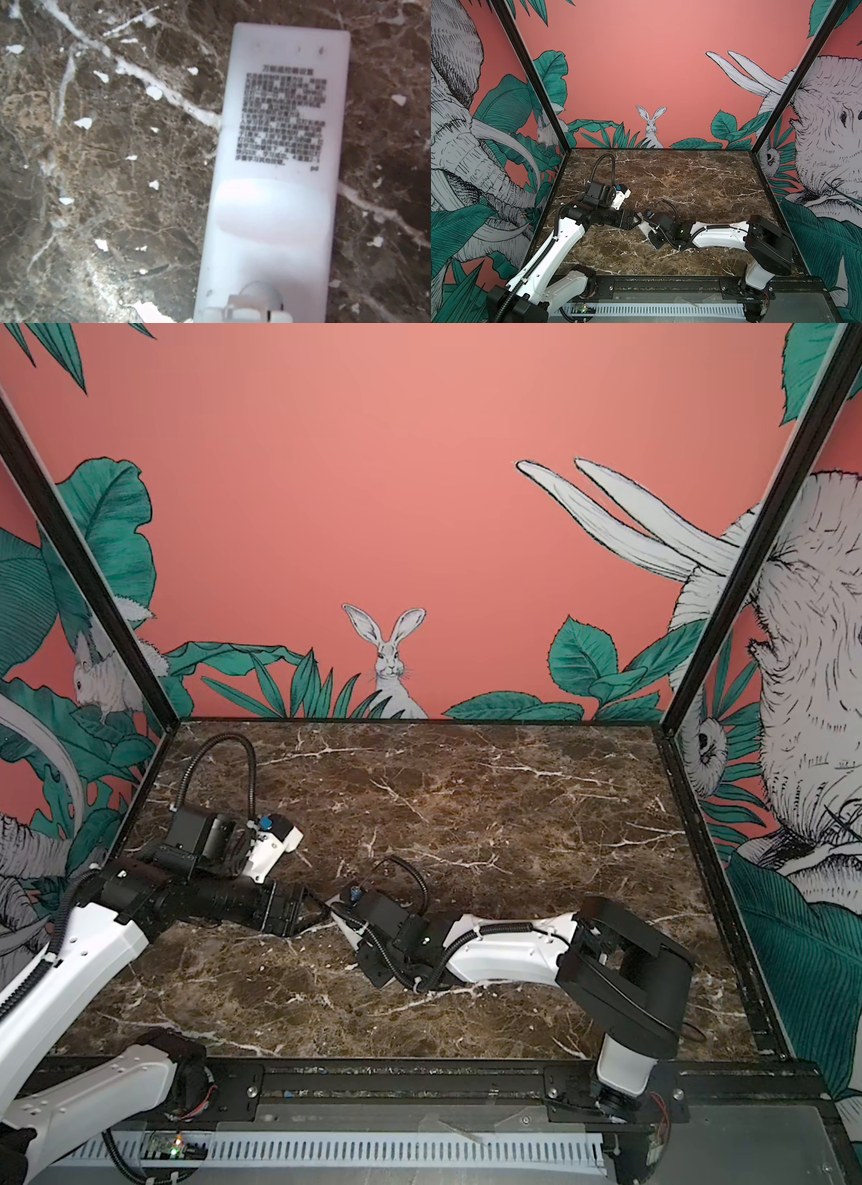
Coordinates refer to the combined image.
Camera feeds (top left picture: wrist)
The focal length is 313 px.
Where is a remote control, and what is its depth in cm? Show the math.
Location: (281, 126)
Opposite edges: (204, 241), (330, 252)
Size in the image = √((330 - 204)² + (252 - 241)²) = 126 px
True size ≈ 4.6 cm
Distance = focal length · true size / size in the image = 313 · 4.6 / 126 = 11.4 cm
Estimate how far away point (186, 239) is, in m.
0.137
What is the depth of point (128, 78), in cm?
15.0
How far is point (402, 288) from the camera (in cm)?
12.7
